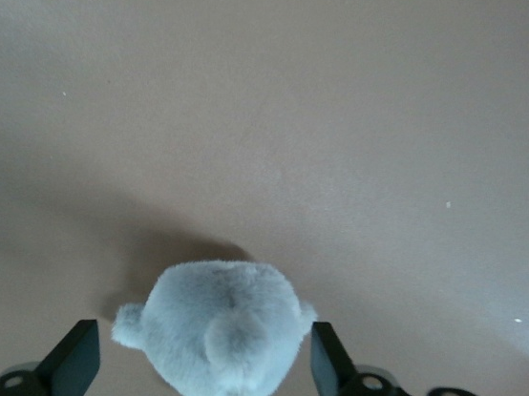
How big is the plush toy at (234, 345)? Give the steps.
Real size ≈ 7.2 cm
Opposite edges: (165, 272), (275, 389)
Apparent size = √((275 - 165)² + (389 - 272)²) = 161 px
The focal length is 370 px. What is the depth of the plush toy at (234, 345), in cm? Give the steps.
Distance = focal length × real size / apparent size = 370 × 7.2 / 161 = 16.5 cm
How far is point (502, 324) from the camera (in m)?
0.299
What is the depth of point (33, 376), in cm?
11.0
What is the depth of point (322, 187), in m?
0.240
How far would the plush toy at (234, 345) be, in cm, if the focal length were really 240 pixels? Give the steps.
Distance = focal length × real size / apparent size = 240 × 7.2 / 161 = 10.7 cm
